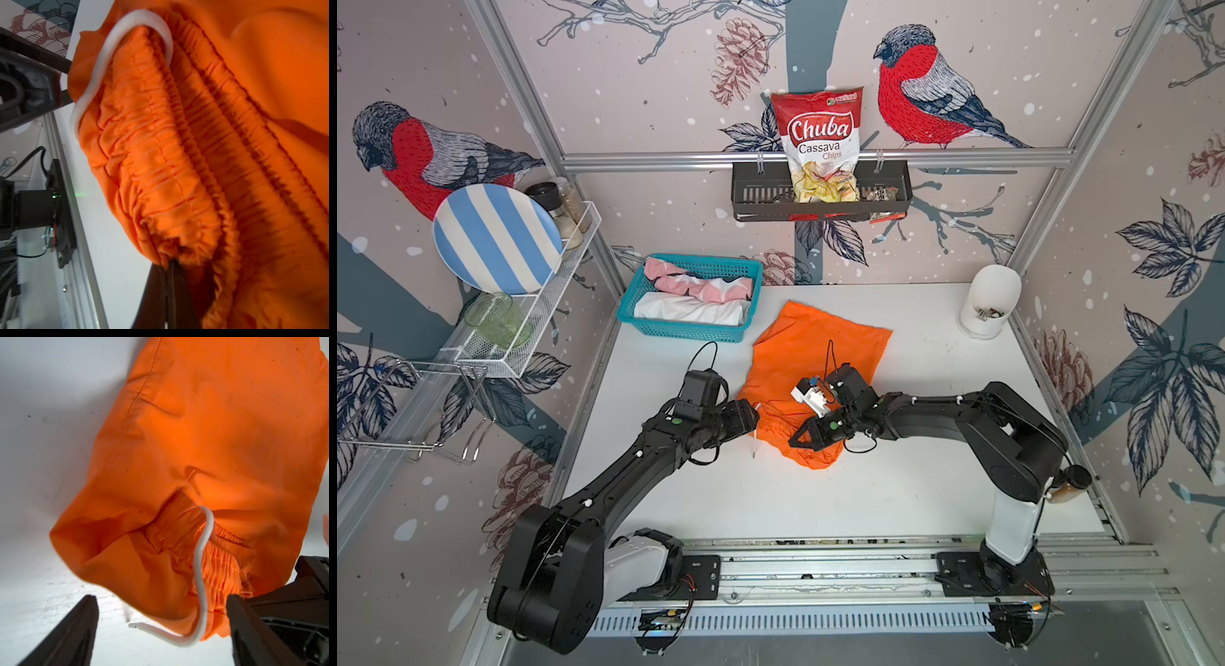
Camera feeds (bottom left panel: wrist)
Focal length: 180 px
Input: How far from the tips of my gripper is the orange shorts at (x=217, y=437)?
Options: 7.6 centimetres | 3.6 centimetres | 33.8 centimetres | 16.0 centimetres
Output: 16.0 centimetres
